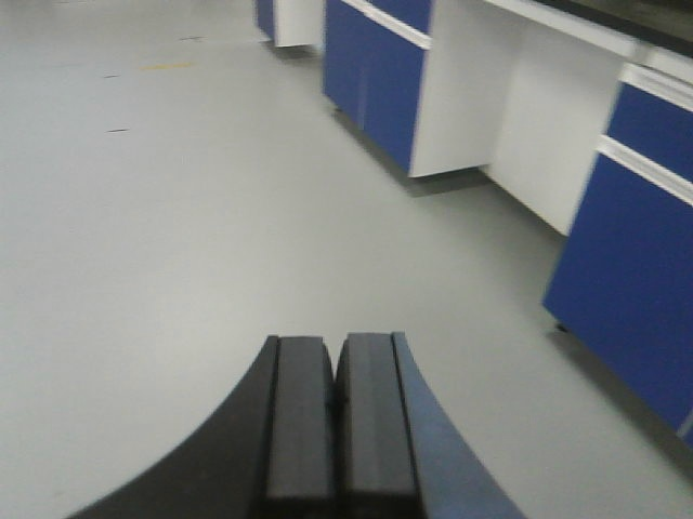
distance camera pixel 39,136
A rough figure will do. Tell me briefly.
Roughly 2.1 m from the viewpoint.
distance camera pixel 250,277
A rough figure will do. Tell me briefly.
Roughly 1.5 m from the viewpoint.
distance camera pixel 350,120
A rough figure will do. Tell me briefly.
Roughly 2.3 m from the viewpoint.
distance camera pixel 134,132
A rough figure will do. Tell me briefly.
Roughly 2.2 m from the viewpoint.
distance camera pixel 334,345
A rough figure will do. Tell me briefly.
Roughly 1.3 m from the viewpoint.
